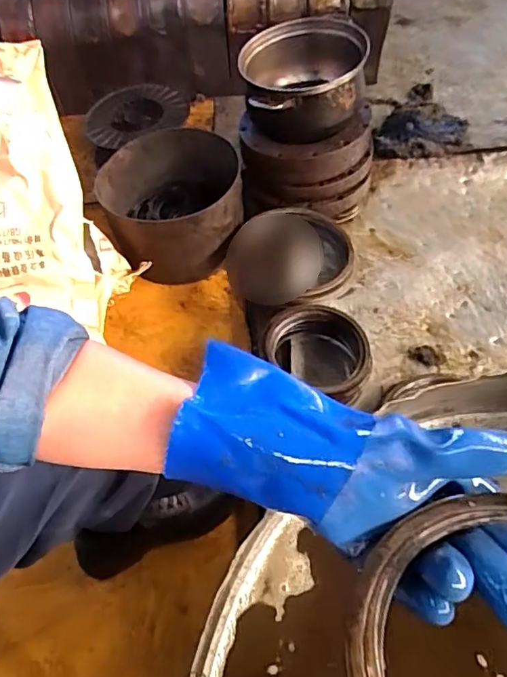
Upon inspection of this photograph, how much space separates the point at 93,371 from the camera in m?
0.347

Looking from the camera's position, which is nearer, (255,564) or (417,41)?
(255,564)

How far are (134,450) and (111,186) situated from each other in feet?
2.552

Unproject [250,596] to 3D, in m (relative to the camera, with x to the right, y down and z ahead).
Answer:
(-0.006, 0.213, 0.455)

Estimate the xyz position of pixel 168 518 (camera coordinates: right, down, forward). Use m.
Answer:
(-0.118, 0.239, 0.715)

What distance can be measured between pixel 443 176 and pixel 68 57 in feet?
2.968

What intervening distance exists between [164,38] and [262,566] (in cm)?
116.6

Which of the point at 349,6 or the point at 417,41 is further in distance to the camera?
the point at 417,41

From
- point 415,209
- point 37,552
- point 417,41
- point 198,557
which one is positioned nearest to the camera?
point 37,552

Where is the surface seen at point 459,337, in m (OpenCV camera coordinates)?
(0.329, -0.004, 0.924)

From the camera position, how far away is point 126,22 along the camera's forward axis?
48.27 inches

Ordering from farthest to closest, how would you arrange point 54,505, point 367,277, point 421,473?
point 367,277
point 54,505
point 421,473

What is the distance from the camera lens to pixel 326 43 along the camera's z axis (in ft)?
3.255

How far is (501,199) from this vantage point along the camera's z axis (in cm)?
108.6

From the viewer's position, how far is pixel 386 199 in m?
1.070

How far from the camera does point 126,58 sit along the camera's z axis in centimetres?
122.5

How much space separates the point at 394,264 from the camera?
0.990 metres

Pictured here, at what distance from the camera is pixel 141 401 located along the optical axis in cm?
33.8

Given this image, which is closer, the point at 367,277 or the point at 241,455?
the point at 241,455

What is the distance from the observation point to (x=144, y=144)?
1.002m

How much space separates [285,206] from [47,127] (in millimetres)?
443

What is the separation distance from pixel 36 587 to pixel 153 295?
51.0 centimetres

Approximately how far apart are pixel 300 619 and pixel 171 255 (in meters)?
0.635
